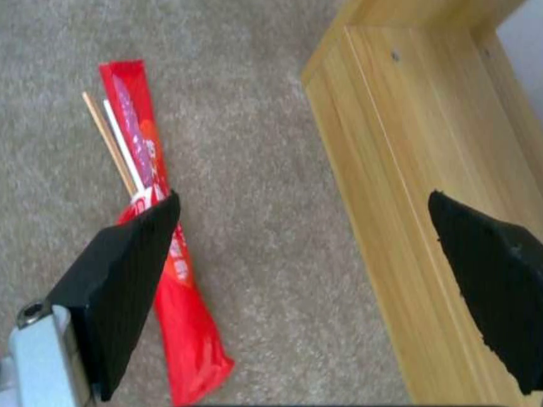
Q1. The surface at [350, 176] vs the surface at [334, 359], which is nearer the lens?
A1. The surface at [334, 359].

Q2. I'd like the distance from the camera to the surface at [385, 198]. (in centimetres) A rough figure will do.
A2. Around 35 centimetres.

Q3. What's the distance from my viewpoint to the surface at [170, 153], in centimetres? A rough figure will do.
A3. Around 32 centimetres.

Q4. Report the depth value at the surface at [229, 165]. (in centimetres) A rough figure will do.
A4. Around 35 centimetres.

